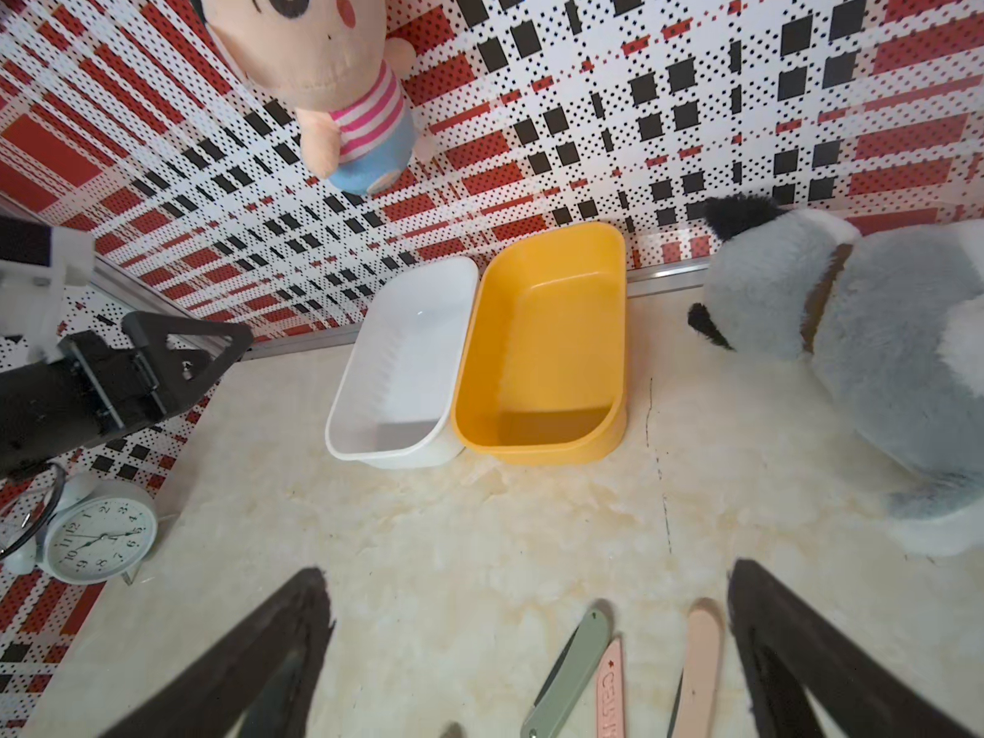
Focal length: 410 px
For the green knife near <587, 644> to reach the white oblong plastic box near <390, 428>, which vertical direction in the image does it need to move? up
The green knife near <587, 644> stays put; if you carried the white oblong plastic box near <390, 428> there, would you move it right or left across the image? right
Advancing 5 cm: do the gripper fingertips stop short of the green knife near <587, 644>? yes
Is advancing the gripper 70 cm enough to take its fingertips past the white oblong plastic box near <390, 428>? yes
